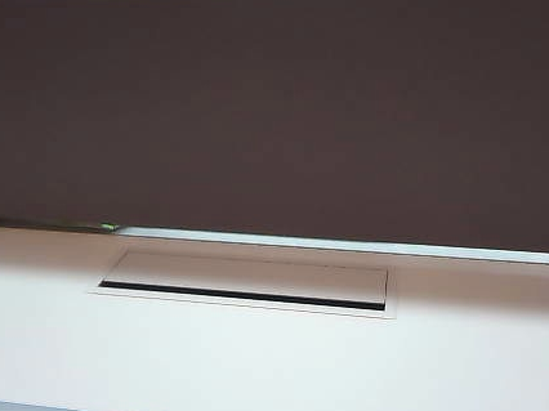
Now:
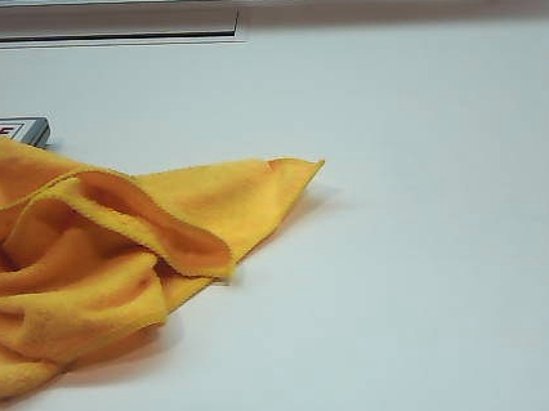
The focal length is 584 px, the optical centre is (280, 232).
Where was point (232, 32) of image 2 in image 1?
[382, 305]
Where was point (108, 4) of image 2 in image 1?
[274, 248]
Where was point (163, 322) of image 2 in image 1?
out of view
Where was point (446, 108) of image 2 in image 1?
out of view
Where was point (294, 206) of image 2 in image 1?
out of view
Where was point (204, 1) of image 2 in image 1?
[356, 253]
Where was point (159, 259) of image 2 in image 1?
out of view
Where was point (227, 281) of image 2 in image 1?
out of view
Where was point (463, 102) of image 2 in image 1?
out of view
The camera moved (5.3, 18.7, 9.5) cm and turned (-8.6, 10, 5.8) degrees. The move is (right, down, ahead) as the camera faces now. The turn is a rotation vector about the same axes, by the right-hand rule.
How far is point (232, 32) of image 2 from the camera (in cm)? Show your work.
Match in image 1: (382, 305)
Lens distortion: small
Without the rotation = (382, 305) rotated by (8.6, -10, -5.8) degrees = (281, 211)
Shift in y = 211 - 32 = 179 px
Pixels from centre = 211 - 232 = -21 px
Depth = (focal length * move down - pixels from centre * move ahead) / shift = (584 * 18.7 - (-21) * 9.5) / 179 = (10920.8 - (-199.5)) / 179 = 11120.3 / 179 = 62.1 cm
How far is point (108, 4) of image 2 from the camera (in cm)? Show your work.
Match in image 1: (274, 248)
Lens distortion: small
Without the rotation = (274, 248) rotated by (8.6, -10, -5.8) degrees = (168, 165)
Shift in y = 165 - 4 = 161 px
Pixels from centre = 165 - 232 = -67 px
Depth = (focal length * move down - pixels from centre * move ahead) / shift = (584 * 18.7 - (-67) * 9.5) / 161 = (10920.8 - (-636.5)) / 161 = 11557.3 / 161 = 71.8 cm
